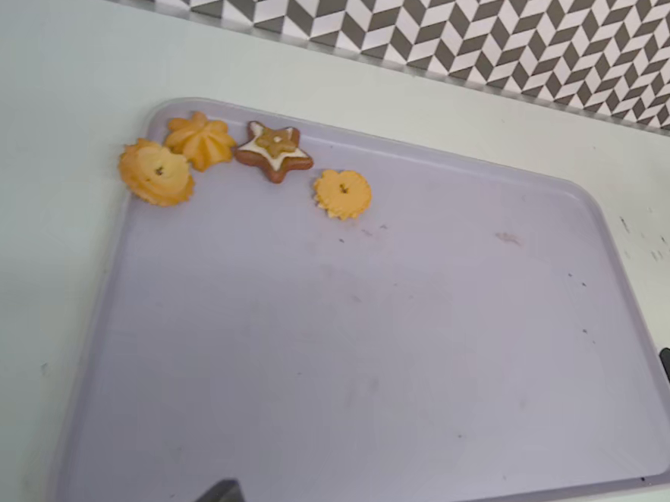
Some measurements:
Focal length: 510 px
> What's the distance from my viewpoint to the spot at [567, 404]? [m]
0.356 meters
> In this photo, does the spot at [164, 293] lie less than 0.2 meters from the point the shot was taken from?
nope
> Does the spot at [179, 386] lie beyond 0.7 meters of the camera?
nope
